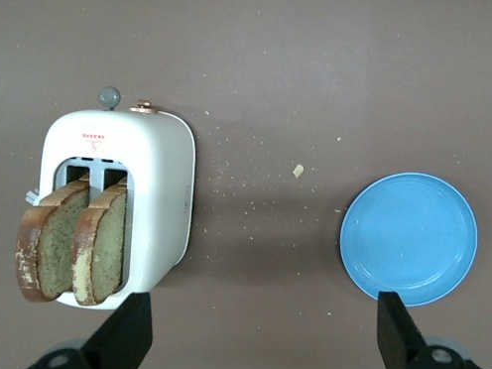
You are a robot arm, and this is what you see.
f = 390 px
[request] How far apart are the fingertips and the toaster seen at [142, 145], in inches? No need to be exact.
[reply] 12 inches
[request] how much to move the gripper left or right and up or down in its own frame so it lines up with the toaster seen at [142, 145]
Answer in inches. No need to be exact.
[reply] left: 6 inches; up: 2 inches
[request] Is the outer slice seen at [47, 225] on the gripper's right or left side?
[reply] left
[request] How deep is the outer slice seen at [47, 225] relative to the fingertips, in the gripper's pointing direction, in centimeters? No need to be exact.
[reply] 19 centimeters
